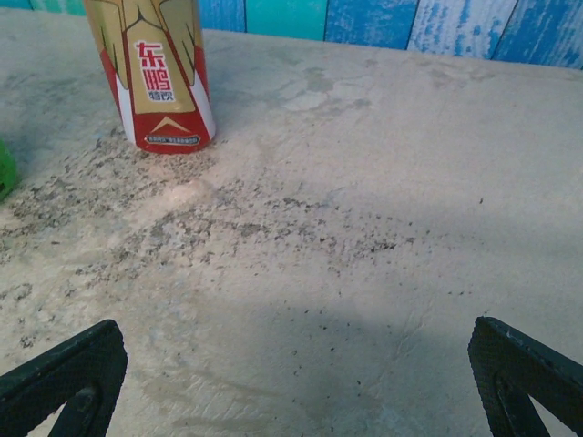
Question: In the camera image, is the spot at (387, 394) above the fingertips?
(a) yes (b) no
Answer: (b) no

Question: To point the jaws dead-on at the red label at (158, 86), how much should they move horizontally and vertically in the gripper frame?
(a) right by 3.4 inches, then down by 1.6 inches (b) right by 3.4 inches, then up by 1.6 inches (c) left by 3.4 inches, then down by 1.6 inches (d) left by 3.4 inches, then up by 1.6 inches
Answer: (d) left by 3.4 inches, then up by 1.6 inches

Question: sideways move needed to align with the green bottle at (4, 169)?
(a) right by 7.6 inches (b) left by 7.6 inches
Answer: (b) left by 7.6 inches

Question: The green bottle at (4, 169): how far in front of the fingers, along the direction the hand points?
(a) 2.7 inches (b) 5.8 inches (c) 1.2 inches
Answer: (b) 5.8 inches

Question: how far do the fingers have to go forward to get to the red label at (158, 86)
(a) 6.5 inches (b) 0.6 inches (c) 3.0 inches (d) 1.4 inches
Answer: (a) 6.5 inches

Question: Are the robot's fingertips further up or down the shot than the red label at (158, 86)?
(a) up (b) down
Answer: (b) down

